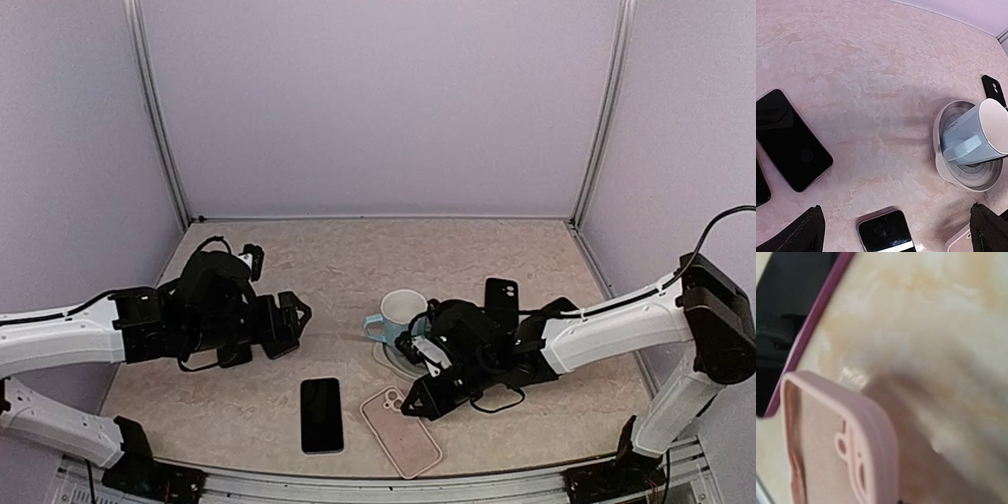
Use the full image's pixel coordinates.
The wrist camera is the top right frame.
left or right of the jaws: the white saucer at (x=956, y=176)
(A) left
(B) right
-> (B) right
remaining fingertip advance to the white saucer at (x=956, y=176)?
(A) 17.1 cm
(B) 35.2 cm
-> (A) 17.1 cm
